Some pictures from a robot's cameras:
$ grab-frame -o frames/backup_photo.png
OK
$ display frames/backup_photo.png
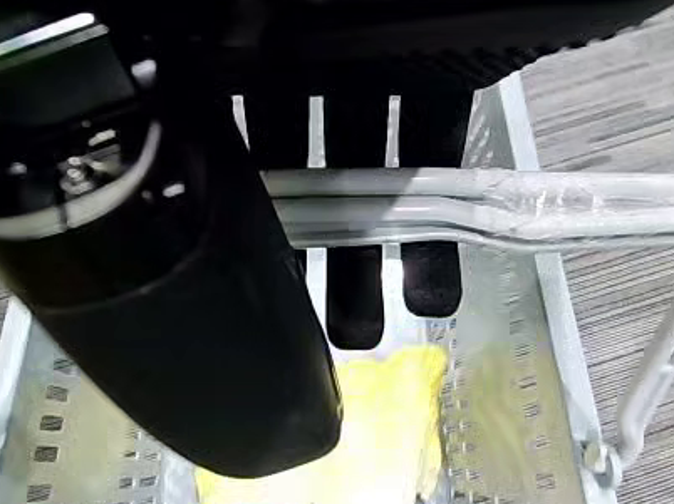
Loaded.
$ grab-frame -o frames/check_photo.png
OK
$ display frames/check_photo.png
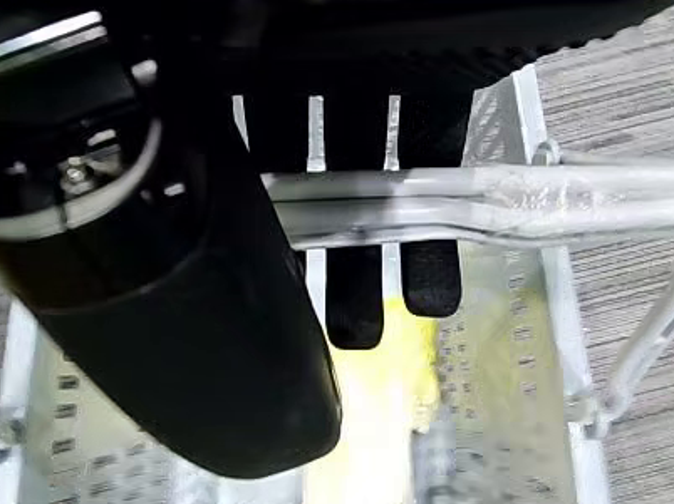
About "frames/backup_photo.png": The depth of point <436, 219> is 9.7 cm.
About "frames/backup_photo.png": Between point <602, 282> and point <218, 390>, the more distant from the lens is point <602, 282>.
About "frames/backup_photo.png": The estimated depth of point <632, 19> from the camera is 6.1 cm.
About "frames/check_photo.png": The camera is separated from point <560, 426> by 22.3 cm.
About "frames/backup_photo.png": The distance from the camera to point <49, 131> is 5.4 cm.
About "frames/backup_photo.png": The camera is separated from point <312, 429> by 9.1 cm.
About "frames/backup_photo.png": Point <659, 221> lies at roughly 10.4 cm from the camera.
